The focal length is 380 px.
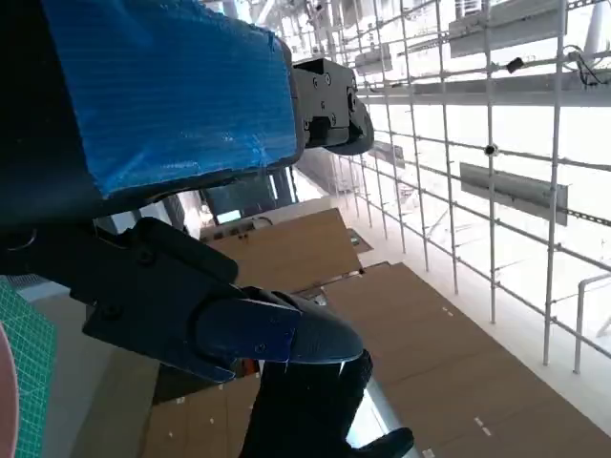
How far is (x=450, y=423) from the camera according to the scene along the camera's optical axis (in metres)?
1.96

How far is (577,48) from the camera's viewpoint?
2065 millimetres

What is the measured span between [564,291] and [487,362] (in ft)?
2.73

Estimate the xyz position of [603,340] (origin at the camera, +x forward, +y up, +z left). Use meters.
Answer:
(2.353, -0.690, -1.902)

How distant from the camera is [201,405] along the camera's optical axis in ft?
7.76

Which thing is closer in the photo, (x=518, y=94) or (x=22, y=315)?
(x=22, y=315)

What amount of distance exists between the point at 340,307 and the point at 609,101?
6.970 ft

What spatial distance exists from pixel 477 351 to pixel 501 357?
0.14 metres

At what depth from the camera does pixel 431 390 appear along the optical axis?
2.16m

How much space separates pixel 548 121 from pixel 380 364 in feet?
6.22

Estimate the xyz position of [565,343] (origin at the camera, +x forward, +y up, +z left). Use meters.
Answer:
(2.515, -0.764, -1.775)

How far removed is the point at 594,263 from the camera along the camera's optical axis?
2.34m

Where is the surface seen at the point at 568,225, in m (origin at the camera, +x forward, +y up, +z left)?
(2.470, 0.039, -1.762)

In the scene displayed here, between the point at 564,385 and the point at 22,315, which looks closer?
the point at 22,315

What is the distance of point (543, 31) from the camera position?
2202 millimetres

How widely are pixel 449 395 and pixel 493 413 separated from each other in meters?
0.23

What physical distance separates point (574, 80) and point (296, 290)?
248.6cm

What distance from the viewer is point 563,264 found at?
2.56m

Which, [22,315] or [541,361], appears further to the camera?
[541,361]

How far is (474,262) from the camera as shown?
3.40 m

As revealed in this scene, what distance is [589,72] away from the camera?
2.04 metres
